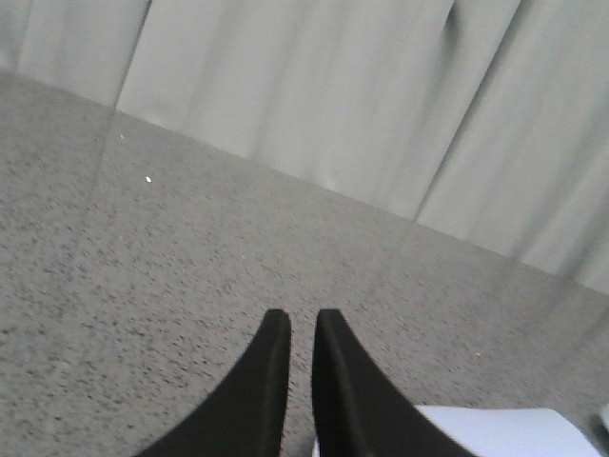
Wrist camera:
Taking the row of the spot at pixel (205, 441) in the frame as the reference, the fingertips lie above it.
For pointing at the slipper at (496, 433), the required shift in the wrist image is down.
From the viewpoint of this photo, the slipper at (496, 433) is 0.220 m away.
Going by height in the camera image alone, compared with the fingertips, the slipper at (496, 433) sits lower.
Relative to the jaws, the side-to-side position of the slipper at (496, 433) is 0.090 m to the right.
